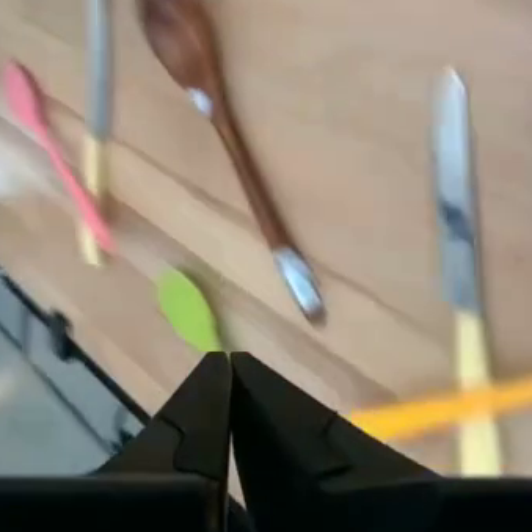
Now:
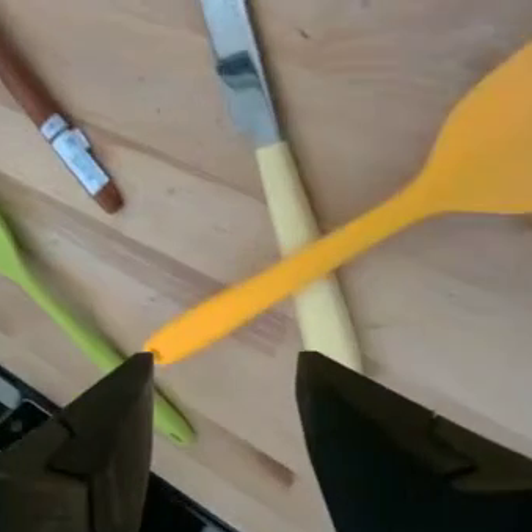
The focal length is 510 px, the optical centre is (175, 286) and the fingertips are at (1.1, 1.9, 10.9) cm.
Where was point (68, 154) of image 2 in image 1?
[291, 277]
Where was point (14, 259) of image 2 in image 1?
[212, 339]
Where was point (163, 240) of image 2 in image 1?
[352, 354]
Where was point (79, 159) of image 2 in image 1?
[299, 282]
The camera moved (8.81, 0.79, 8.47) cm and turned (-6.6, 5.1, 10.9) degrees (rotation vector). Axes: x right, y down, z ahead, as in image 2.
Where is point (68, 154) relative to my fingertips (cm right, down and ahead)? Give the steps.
Same point in image 1: (291, 277)
Lens distortion: small
With the camera's turn undone = (291, 277) rotated by (6.6, -5.1, -10.9) degrees = (236, 201)
Shift in x = 236 - 68 = 168 px
Pixels from centre = 236 - 175 = 61 px
Depth = (focal length · move right - pixels from centre · move ahead) / shift = (510 · 8.81 - 61 · 8.47) / 168 = (4493.1 - 516.67) / 168 = 3976.43 / 168 = 23.7 cm
Right of the camera = (x - centre x) · depth / focal length = (68 - 175) · 23.7 / 510 = -5.0 cm
Down from the camera = (y - centre y) · depth / focal length = (154 - 286) · 23.7 / 510 = -6.1 cm
From the fingertips = (right, down, depth) - fingertips = (-5.0, -6.1, 23.7) - (1.1, 1.9, 10.9) = (-6.1, -8.0, 12.8) cm
Would the fingertips close on that exact spot? no
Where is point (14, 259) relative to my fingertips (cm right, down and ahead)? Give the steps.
Same point in image 1: (212, 339)
Lens distortion: small
With the camera's turn undone = (212, 339) rotated by (6.6, -5.1, -10.9) degrees = (170, 277)
Shift in x = 170 - 14 = 156 px
Pixels from centre = 170 - 175 = -5 px
Depth = (focal length · move right - pixels from centre · move ahead) / shift = (510 · 8.81 - (-5) · 8.47) / 156 = (4493.1 - (-42.35)) / 156 = 4535.45 / 156 = 29.1 cm
Right of the camera = (x - centre x) · depth / focal length = (14 - 175) · 29.1 / 510 = -9.2 cm
Down from the camera = (y - centre y) · depth / focal length = (259 - 286) · 29.1 / 510 = -1.5 cm
From the fingertips = (right, down, depth) - fingertips = (-9.2, -1.5, 29.1) - (1.1, 1.9, 10.9) = (-10.3, -3.4, 18.2) cm
Would the fingertips close on that exact spot? no
